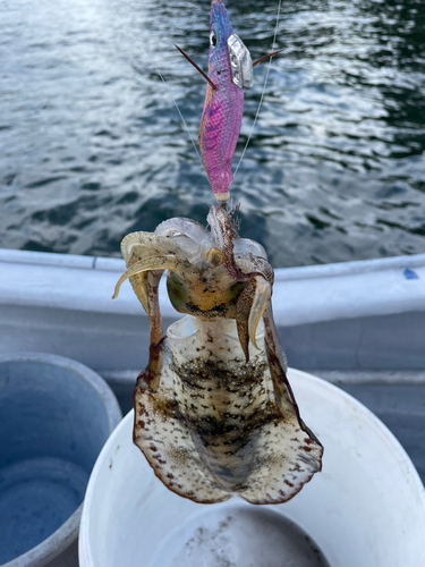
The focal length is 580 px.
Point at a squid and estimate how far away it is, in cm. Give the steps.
Location: (215, 369)
Edge pixels: (181, 219), (247, 500)
Span in the image = √((247 − 181)² + (500 − 219)²) = 289 px
True span ≈ 15.0 cm
Depth = focal length × true span ÷ span in the image = 580 × 15.0 ÷ 289 = 30.1 cm
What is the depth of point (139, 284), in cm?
27.2
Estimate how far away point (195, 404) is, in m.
0.31
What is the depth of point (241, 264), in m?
0.25
